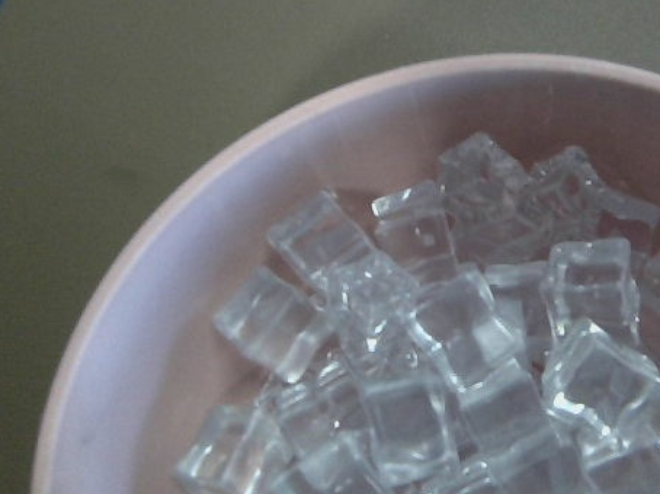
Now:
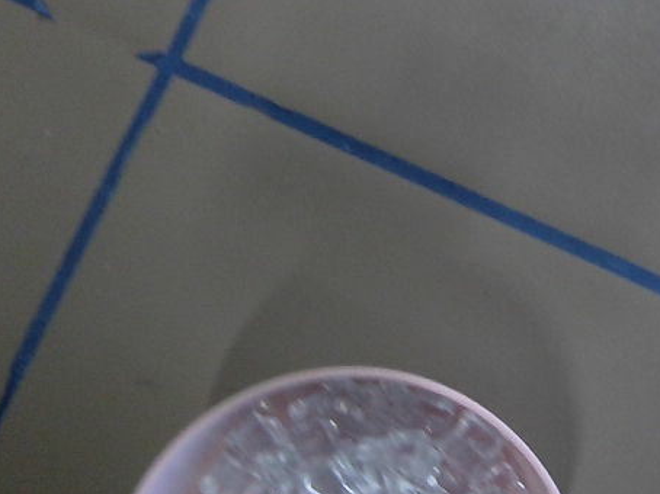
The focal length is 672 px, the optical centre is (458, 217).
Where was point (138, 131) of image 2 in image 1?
out of view
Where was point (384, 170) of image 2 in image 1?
out of view
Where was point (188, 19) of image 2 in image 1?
out of view
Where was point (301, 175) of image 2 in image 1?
out of view
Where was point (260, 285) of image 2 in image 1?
[321, 31]
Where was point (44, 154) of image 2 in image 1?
out of view
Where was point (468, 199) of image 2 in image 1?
out of view
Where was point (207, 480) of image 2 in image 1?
[229, 310]
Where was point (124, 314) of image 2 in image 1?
[95, 63]
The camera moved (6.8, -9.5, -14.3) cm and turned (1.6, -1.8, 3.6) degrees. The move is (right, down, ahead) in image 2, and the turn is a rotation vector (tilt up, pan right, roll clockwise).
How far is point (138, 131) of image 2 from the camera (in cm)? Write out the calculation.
Match in image 1: out of view, so can't triangulate
Depth ≈ 38.4 cm
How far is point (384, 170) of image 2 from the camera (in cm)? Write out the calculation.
Match in image 1: out of view, so can't triangulate
Depth ≈ 38.4 cm
